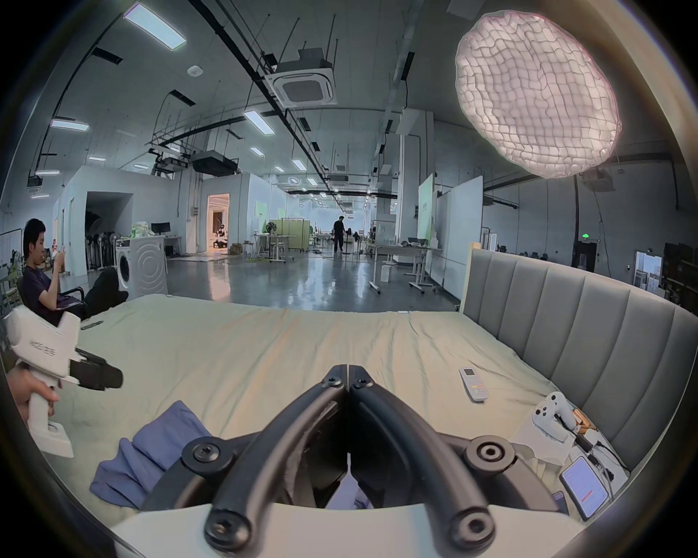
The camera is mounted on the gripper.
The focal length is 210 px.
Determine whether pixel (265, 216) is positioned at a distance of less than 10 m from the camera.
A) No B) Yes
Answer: B
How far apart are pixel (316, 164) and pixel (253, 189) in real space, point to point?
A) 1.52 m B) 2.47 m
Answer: B
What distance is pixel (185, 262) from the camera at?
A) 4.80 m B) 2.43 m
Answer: A
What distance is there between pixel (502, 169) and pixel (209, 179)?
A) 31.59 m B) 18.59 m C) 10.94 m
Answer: C
